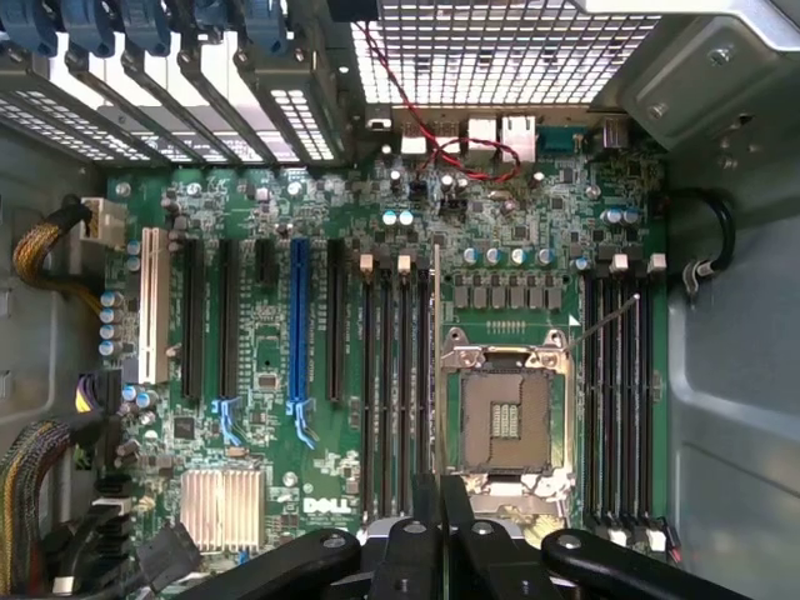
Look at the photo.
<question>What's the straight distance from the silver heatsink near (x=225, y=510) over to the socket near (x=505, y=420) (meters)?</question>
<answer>0.165</answer>
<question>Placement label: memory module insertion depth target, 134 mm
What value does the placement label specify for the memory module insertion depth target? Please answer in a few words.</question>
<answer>134 mm</answer>
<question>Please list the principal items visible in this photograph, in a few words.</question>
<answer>Motherboard, expansion slots, memory slots, cables, heatsink, gripper</answer>
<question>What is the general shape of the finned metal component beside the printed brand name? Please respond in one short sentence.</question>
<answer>It is roughly square when viewed from above.</answer>
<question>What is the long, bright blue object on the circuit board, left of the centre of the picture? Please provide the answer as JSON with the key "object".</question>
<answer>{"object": "expansion slot"}</answer>
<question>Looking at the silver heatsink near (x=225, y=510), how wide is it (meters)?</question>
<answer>0.046</answer>
